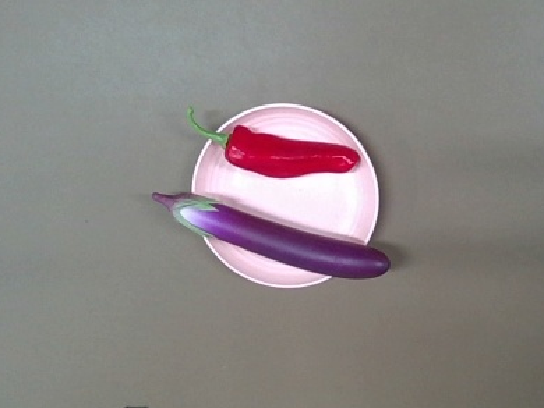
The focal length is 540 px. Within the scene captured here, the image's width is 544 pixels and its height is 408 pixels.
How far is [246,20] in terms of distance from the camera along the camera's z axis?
572 mm

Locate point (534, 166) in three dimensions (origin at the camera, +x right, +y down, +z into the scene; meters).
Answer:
(0.279, -0.041, 0.547)

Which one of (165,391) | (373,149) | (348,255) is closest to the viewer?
(348,255)

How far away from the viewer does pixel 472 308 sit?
0.587m

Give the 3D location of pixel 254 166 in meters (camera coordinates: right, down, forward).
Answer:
(-0.016, -0.037, 0.557)

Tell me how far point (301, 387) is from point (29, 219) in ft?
1.215

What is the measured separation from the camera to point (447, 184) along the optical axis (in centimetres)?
56.7

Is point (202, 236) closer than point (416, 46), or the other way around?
point (416, 46)

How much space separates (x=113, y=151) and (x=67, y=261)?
0.144 metres

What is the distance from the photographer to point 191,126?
603 millimetres

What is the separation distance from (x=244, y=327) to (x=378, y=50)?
34.5 cm

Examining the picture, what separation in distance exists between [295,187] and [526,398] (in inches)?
14.64

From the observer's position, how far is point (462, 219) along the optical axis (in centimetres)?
57.1

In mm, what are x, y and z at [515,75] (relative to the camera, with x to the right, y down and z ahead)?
(249, -132, 535)

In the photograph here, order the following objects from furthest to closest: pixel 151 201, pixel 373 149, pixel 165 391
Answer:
pixel 165 391
pixel 151 201
pixel 373 149

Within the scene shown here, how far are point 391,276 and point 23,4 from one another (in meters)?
0.482

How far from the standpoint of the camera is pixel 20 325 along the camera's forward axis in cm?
68.5

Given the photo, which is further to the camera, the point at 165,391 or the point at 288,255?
the point at 165,391

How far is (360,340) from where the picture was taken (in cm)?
61.7

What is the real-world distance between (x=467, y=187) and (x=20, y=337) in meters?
0.559

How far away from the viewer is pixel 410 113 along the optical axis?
56.0cm

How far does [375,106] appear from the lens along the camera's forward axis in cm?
56.5

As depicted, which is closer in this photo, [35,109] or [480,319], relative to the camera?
[480,319]
